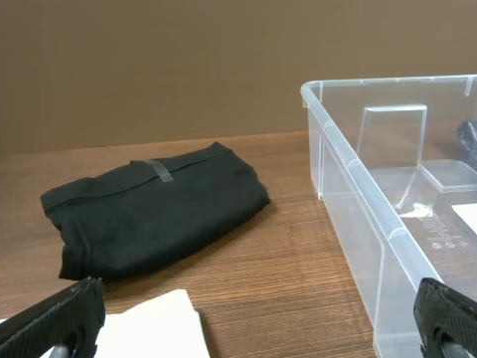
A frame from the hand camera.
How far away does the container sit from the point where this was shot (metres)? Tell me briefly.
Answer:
0.492 meters.
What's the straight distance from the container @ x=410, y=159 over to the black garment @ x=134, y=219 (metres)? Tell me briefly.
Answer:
Close to 0.399 meters.
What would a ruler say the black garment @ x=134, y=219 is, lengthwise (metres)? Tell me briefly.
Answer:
0.222 meters end to end.
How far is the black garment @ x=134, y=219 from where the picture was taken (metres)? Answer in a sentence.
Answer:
It's about 0.343 meters away.
